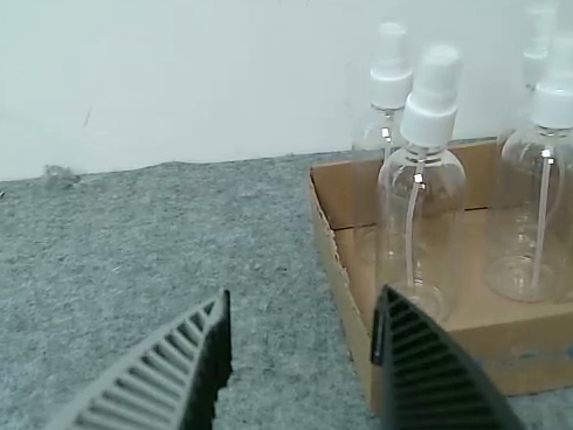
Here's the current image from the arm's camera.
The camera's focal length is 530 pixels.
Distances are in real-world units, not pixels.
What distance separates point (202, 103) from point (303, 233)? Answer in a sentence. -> The vector from point (202, 103) to point (303, 233) has a length of 18.2 cm.
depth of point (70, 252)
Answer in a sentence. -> Seen from the camera, point (70, 252) lies at a depth of 45.1 cm.
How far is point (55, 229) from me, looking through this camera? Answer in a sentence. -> The picture puts point (55, 229) at a depth of 47.9 cm.
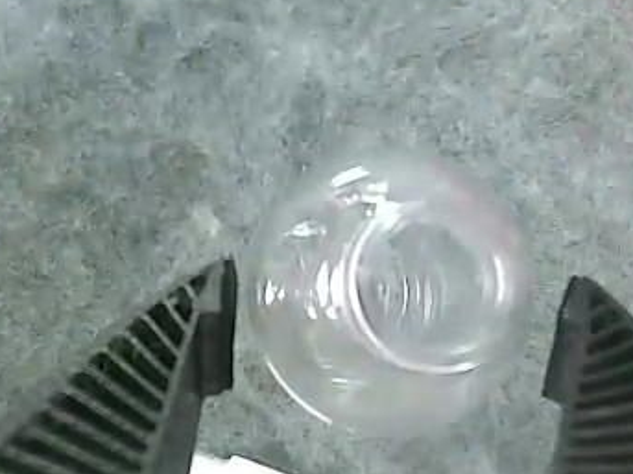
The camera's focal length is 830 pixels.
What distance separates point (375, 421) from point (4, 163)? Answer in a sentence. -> The vector from point (375, 421) to point (4, 163) has a length of 11.4 cm.
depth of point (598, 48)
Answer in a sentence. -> Seen from the camera, point (598, 48) lies at a depth of 21.4 cm.
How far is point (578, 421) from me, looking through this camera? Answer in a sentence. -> The picture puts point (578, 421) at a depth of 10.1 cm.
